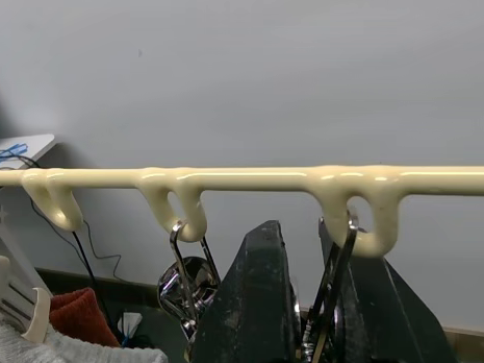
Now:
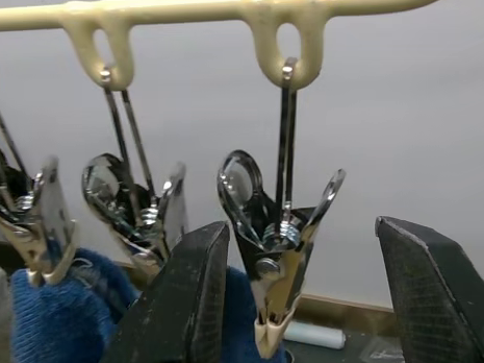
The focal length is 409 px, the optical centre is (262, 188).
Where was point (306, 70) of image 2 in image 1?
moved
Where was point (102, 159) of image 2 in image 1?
moved
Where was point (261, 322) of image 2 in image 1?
moved
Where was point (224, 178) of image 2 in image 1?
moved
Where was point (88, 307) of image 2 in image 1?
moved
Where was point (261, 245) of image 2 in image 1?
moved
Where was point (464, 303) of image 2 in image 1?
on the gripper
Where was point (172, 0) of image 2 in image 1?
moved
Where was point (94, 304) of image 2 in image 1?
moved
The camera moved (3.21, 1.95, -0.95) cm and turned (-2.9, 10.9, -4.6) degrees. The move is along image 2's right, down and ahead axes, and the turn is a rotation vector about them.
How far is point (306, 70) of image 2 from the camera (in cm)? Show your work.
In image 1: it moved, so can't triangulate
Estimated depth ≈ 11.2 cm
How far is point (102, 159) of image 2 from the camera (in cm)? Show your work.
In image 1: it moved, so can't triangulate
Estimated depth ≈ 13.3 cm
